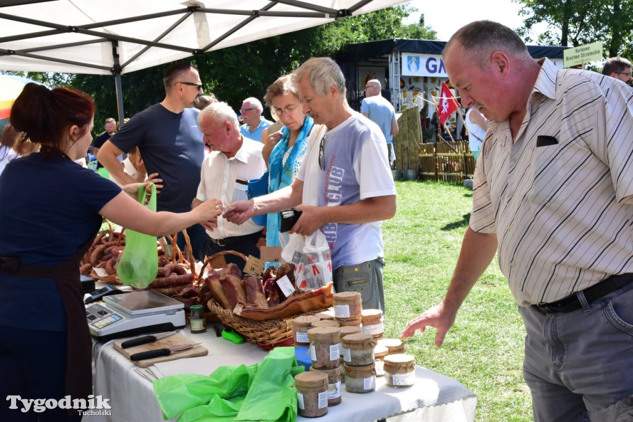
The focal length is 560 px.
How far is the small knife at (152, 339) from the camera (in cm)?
230.7
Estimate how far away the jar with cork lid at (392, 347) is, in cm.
196.2
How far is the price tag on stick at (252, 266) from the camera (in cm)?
251.0
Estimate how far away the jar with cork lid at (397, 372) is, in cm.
179.7
